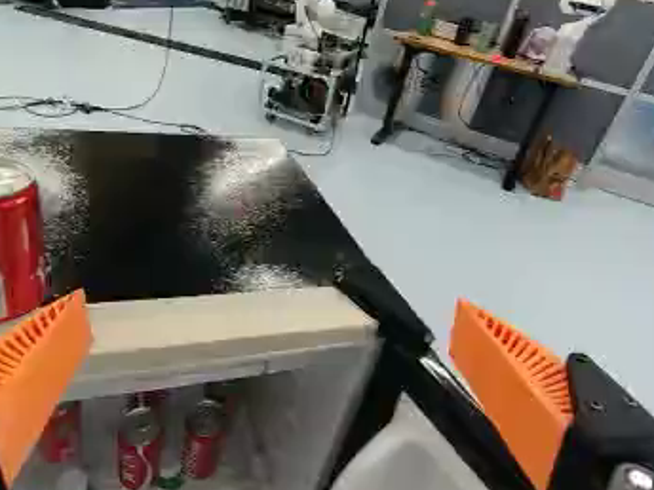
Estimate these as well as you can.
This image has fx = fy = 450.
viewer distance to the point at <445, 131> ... 3586 mm.
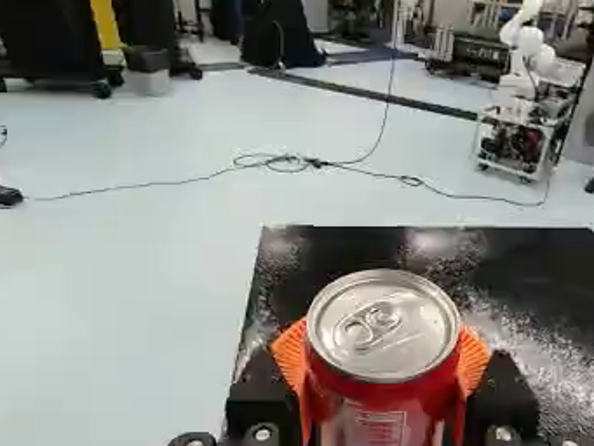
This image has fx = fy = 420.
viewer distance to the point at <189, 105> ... 3931 mm.
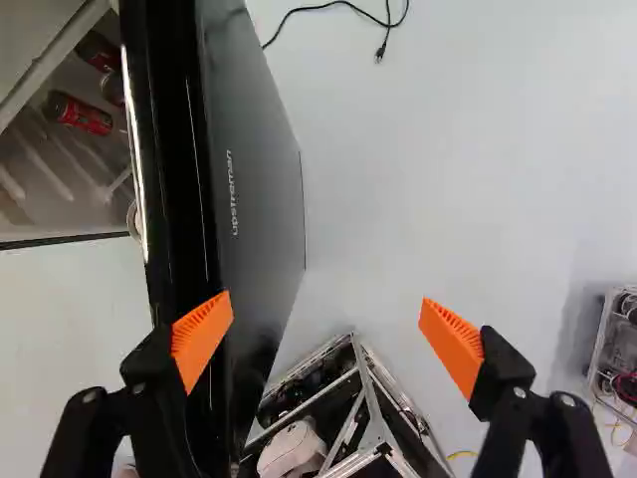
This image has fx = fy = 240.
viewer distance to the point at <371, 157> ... 930 mm.
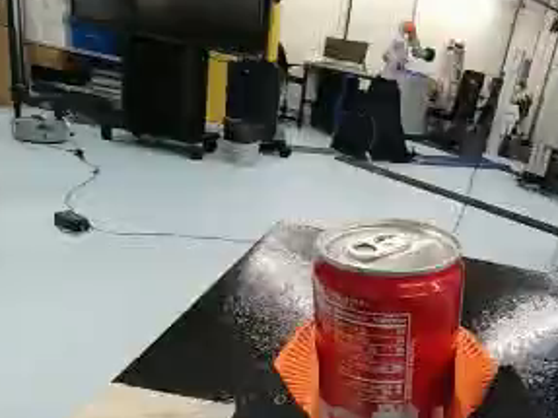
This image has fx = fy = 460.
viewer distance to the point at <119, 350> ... 1589 mm.
